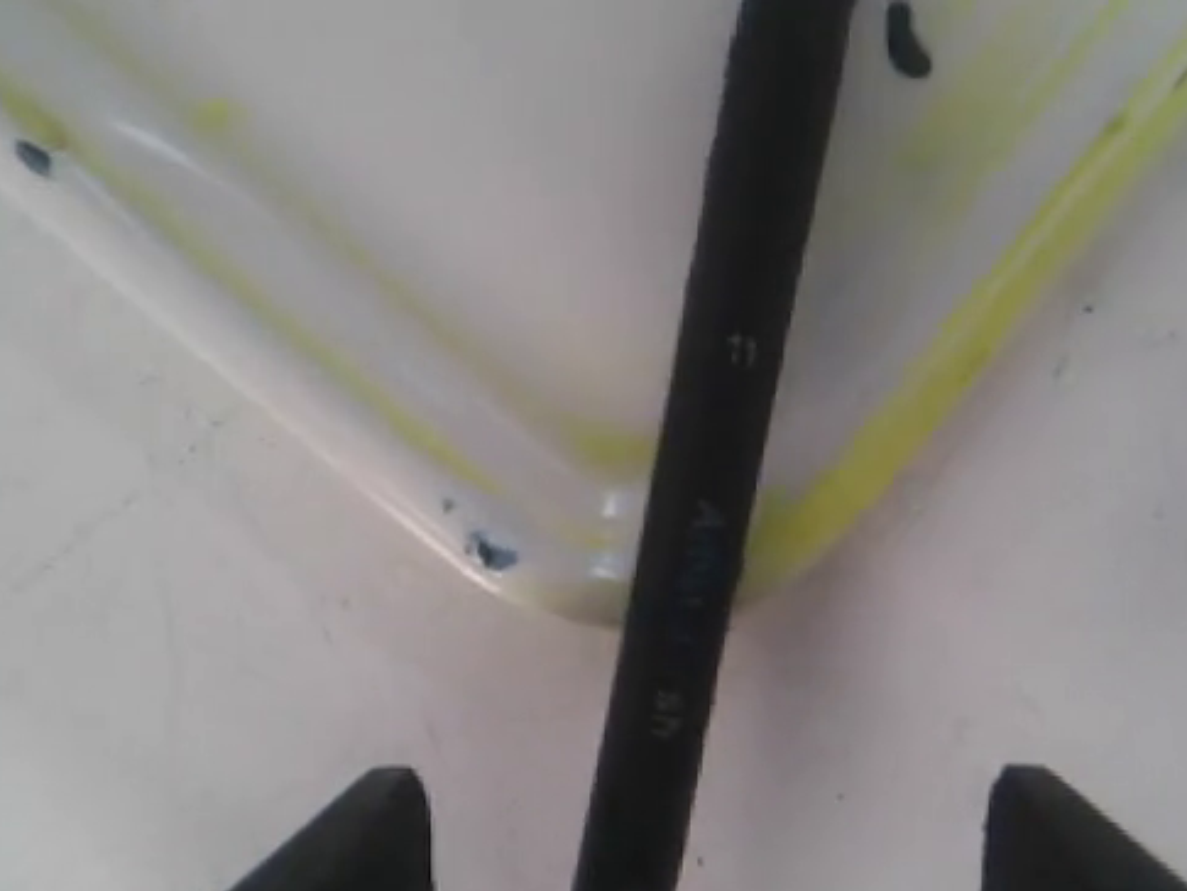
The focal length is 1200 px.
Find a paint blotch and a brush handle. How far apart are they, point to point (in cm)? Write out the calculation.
Paint blotch: at (906, 55), depth: about 15.5 cm
Brush handle: at (786, 50), depth: about 14.1 cm
Gap in the image plane: about 1.7 cm
Depth gap = 15.5 - 14.1 = 1.4 cm
Total distance = sqrt(gap in the image plane^2 + depth gap^2) = sqrt(1.7^2 + 1.4^2) = 2.2 cm
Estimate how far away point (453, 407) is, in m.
0.144
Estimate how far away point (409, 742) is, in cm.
14.4
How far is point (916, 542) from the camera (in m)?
0.153
